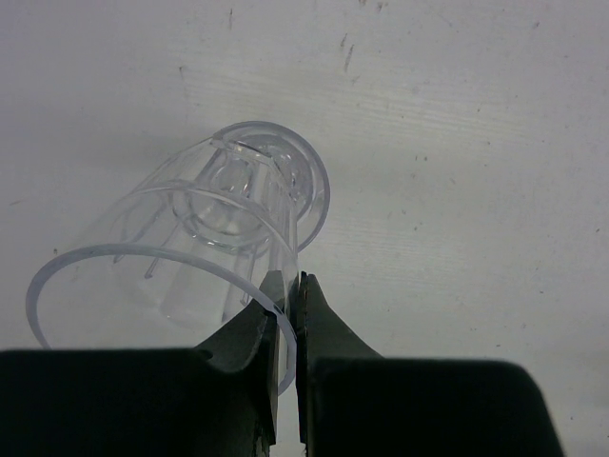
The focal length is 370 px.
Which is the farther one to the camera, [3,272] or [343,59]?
[3,272]

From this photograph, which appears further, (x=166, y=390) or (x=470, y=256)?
(x=470, y=256)

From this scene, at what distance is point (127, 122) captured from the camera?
28.7cm

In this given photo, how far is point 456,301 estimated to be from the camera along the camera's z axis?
1.105 feet

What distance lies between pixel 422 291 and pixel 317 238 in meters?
0.108

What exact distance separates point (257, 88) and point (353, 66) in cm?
7.5

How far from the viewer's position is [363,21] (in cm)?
27.3

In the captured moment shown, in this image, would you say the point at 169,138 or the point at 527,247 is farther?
the point at 527,247

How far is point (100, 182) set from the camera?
0.299 metres

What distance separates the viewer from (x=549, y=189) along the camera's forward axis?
0.312m

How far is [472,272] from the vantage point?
330 millimetres

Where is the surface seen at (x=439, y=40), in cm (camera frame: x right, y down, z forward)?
(9.7, -14.5, 27.8)

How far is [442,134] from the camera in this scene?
0.974ft

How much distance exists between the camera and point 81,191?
0.300 metres

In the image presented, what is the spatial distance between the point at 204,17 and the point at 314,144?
0.400 ft

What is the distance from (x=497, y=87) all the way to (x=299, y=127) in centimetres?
15.9

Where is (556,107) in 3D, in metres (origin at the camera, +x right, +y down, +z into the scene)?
(0.197, -0.100, 0.294)
